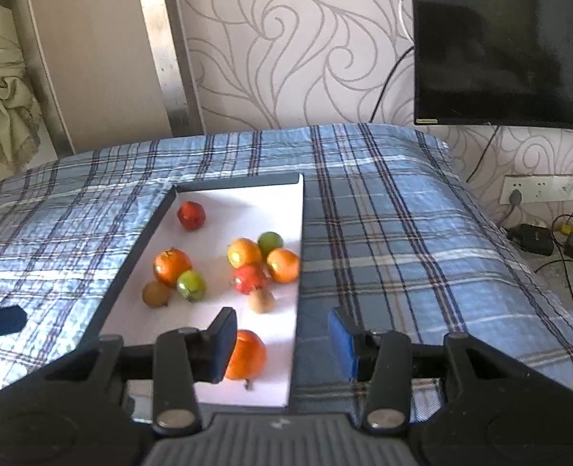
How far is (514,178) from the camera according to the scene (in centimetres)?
79.1

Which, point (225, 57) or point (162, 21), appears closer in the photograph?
point (162, 21)

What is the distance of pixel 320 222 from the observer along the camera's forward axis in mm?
414

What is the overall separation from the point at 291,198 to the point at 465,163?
0.56m

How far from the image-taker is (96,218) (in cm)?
49.3

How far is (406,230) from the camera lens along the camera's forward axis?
0.39 meters

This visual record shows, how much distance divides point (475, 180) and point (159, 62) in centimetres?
77.9

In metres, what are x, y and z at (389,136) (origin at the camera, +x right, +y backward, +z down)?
(0.174, -0.571, -0.163)

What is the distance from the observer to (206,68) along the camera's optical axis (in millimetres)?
690

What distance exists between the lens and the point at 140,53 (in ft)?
2.04

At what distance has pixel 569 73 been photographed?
1.770ft

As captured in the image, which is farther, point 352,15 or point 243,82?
point 243,82

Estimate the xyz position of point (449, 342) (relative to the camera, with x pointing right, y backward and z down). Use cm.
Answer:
(4.2, -8.2, 2.8)

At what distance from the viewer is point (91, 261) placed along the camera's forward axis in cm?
40.8

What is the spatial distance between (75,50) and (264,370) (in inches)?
29.73

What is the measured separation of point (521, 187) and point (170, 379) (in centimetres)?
99.6

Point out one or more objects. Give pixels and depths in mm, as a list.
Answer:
- crinkled blue plaid cloth (397,231): 385 mm
- shallow rectangular tray (201,188): 453 mm
- large orange fruit (250,356): 240 mm

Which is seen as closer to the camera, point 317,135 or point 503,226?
point 317,135
